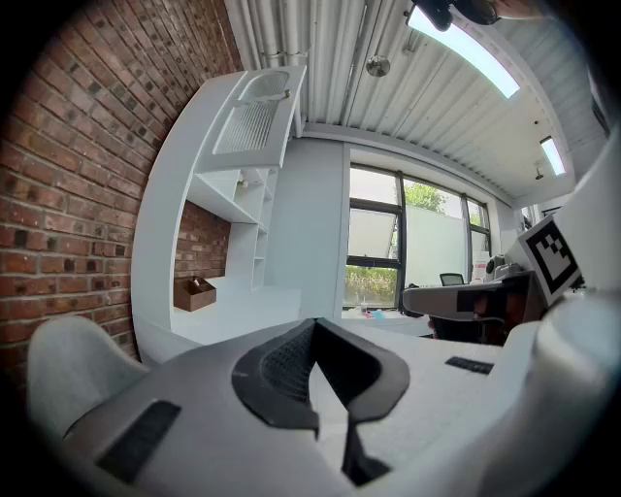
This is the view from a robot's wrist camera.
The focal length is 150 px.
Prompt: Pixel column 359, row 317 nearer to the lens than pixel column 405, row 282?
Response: Yes.

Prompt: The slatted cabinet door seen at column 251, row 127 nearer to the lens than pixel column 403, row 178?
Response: Yes.

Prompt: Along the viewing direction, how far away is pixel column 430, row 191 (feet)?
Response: Around 7.3 ft.

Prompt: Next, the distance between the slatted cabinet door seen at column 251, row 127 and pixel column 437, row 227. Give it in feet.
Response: Around 9.9 ft.

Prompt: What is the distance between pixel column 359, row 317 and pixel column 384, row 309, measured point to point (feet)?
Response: Around 2.0 ft.

